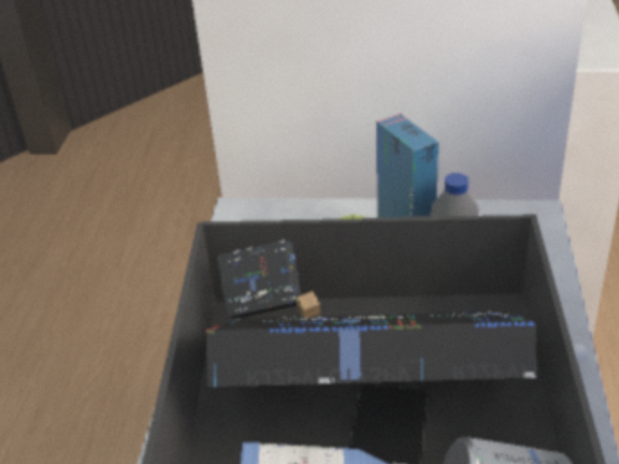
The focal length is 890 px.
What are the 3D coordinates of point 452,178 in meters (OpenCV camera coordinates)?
(0.173, -0.065, 1.073)

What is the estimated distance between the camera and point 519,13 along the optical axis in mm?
1183

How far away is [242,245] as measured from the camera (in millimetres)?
1073

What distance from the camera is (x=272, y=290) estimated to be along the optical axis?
989 millimetres

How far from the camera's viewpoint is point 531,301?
3.401 ft

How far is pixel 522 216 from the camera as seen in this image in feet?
3.40

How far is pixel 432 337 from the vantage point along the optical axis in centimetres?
82.8

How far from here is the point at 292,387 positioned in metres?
1.00

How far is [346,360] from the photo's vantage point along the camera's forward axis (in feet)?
2.73

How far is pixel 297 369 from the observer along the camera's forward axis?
0.83 m
